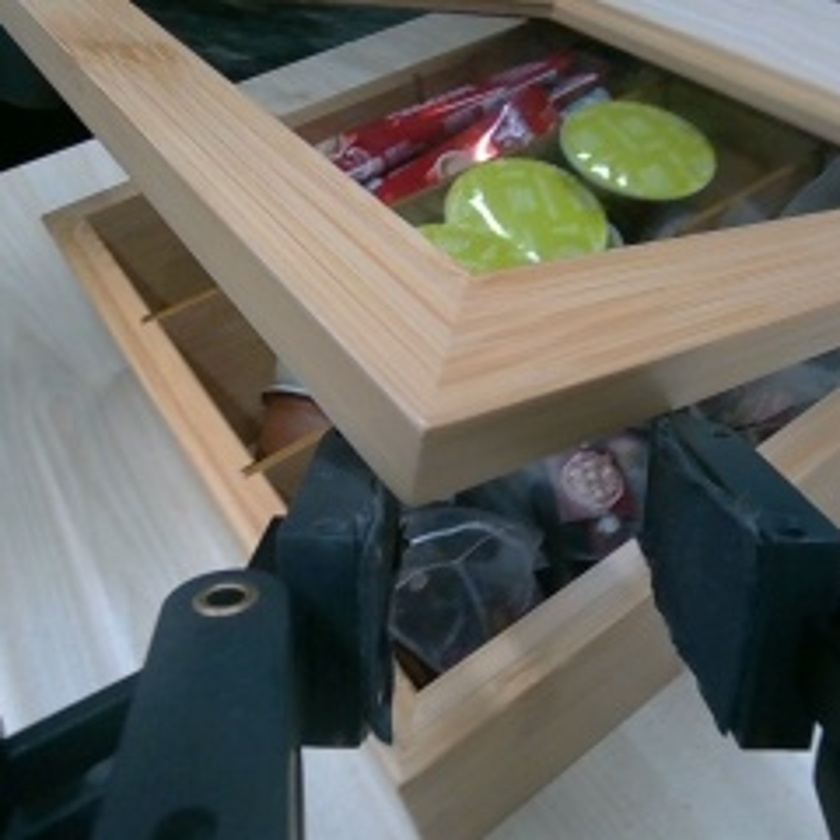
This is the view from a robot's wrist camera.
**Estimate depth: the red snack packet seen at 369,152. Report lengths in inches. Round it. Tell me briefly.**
Roughly 10 inches from the viewpoint.

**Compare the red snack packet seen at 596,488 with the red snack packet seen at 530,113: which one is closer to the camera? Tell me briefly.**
Looks like the red snack packet seen at 596,488.

